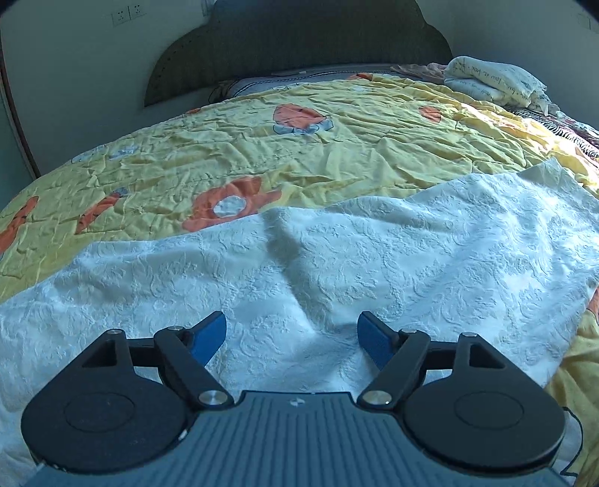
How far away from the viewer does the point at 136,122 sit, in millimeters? Around 1141 mm.
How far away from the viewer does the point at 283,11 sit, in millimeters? Around 1039 mm.
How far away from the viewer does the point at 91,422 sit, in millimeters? Around 41 mm.
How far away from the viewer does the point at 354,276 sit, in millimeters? Around 173 mm.
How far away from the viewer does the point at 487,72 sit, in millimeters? Around 638 mm.
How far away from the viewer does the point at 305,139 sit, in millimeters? Around 368 mm.
